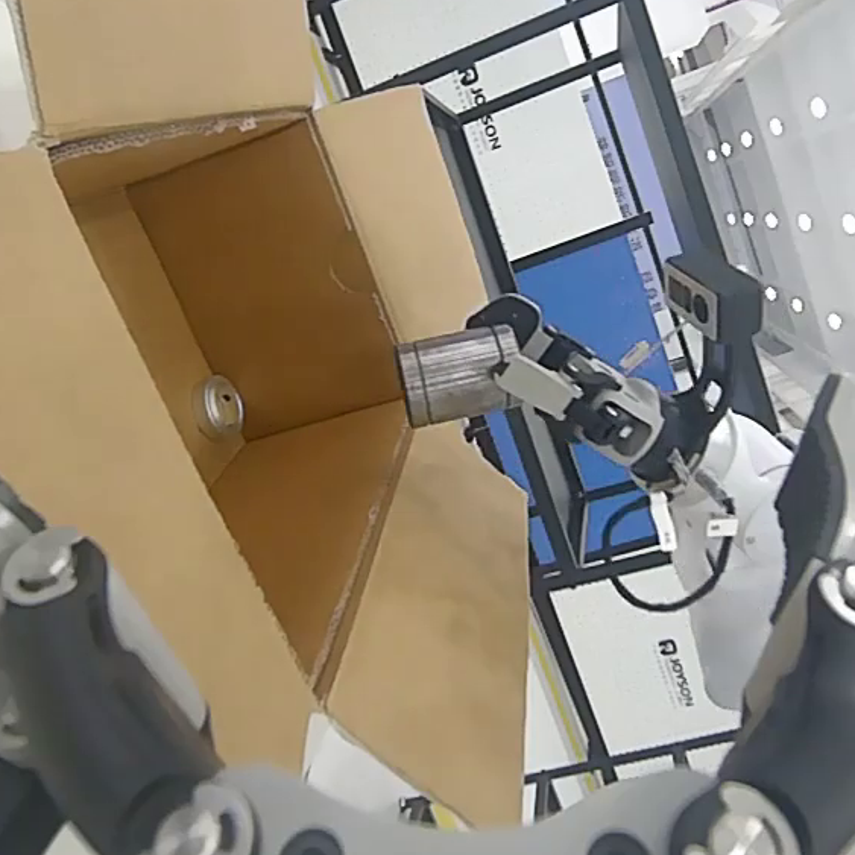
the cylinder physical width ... 6.0 cm.
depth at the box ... 52.6 cm.
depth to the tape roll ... 55.0 cm.
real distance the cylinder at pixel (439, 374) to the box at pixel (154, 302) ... 24.5 cm.
